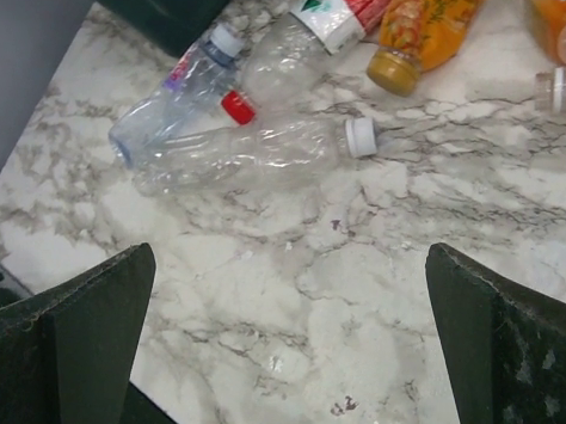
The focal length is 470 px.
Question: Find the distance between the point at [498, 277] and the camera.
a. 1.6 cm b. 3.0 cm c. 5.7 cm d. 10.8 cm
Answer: d

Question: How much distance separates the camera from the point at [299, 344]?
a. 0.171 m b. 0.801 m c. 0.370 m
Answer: c

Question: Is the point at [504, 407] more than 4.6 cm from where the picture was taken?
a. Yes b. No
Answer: a

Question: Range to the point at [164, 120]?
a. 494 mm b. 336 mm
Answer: a

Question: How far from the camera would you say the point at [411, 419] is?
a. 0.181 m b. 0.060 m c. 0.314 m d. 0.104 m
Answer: c

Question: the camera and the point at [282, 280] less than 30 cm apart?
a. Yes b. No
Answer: b

